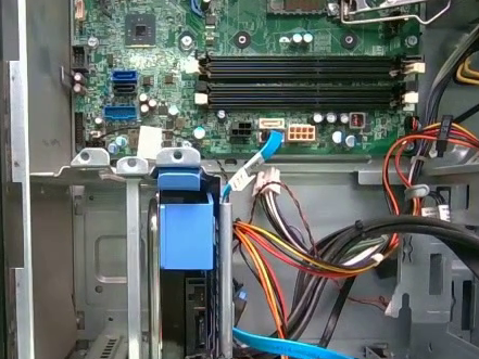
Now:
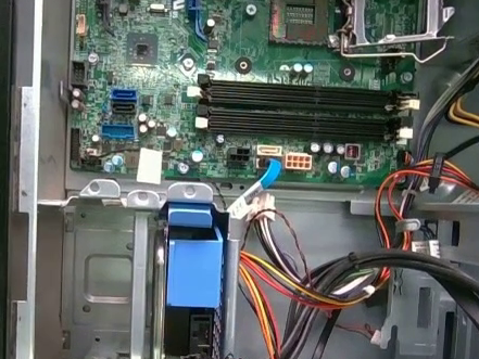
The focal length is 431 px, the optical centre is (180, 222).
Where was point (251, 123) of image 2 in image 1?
[252, 96]
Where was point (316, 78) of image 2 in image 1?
[317, 48]
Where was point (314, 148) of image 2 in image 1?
[317, 118]
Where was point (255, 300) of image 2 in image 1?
[260, 272]
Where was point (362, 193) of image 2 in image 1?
[370, 163]
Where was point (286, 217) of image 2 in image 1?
[289, 188]
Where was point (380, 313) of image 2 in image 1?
[393, 283]
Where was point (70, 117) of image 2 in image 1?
[73, 102]
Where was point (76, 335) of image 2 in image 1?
[90, 316]
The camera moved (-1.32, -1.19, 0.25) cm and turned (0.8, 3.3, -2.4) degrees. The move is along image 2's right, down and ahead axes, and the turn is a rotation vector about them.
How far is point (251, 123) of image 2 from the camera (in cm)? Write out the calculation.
Same point in image 1: (252, 96)
Lens distortion: small
Without the rotation = (252, 96) rotated by (-0.8, -3.3, 2.4) degrees = (231, 106)
Disparity in x = 231 − 251 = -20 px
Pixels from centre = 231 − 180 = 51 px
Depth = (focal length × move right − pixels from centre × move ahead) / disparity = (431 × (-1.32) − 51 × 0.25) / (-20) = (-568.92 − 12.75) / (-20) = -581.67 / (-20) = 29.1 cm
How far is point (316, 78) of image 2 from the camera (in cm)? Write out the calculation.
Same point in image 1: (317, 48)
Lens distortion: small
Without the rotation = (317, 48) rotated by (-0.8, -3.3, 2.4) degrees = (296, 63)
Disparity in x = 296 − 316 = -20 px
Pixels from centre = 296 − 180 = 116 px
Depth = (focal length × move right − pixels from centre × move ahead) / disparity = (431 × (-1.32) − 116 × 0.25) / (-20) = (-568.92 − 29) / (-20) = -597.92 / (-20) = 29.9 cm
